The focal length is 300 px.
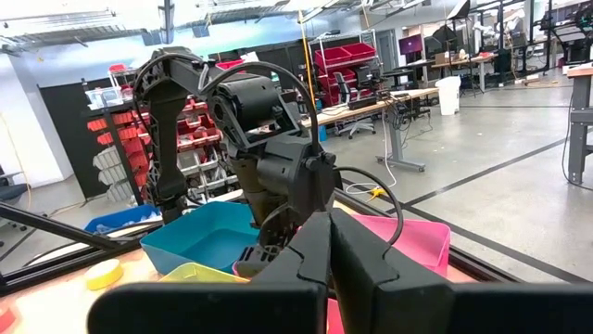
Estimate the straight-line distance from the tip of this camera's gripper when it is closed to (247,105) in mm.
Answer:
239

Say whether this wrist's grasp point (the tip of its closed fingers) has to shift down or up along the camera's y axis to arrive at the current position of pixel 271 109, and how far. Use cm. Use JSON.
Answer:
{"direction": "up", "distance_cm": 8.7}

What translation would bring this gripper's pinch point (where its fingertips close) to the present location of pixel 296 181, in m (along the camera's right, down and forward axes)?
(-0.012, -0.007, 0.186)

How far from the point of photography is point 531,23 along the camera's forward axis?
4932mm

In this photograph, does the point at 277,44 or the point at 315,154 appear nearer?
the point at 315,154

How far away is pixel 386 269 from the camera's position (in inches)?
2.47

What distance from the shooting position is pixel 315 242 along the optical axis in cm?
7.6

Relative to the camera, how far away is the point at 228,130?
1.079 feet

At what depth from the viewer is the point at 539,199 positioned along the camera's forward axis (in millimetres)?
2051

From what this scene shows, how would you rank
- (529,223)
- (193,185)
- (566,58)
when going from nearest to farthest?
(529,223), (193,185), (566,58)

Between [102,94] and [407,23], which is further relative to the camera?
[407,23]

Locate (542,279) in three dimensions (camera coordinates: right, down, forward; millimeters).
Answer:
(1167, 526, 1421)

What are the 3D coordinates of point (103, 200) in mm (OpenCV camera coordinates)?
(-2371, 384, 3634)

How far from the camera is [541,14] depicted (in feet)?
16.268

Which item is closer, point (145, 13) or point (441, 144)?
point (441, 144)

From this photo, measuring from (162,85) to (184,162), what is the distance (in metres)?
1.869

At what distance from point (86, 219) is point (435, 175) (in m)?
3.507

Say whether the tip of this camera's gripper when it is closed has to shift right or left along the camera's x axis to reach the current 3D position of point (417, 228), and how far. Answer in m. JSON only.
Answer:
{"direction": "right", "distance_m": 0.161}

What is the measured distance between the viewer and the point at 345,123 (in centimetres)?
514.6

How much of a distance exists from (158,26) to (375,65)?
3449 mm

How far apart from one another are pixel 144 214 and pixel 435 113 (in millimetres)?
4656

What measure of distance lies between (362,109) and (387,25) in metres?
3.526

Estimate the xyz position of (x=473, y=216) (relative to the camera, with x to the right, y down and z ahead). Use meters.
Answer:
(1.193, 0.322, 2.036)

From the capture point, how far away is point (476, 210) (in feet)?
6.879

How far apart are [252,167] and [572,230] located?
2.135m

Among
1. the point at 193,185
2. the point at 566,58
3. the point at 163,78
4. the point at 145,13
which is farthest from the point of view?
the point at 566,58

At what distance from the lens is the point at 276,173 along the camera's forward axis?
1.022 ft
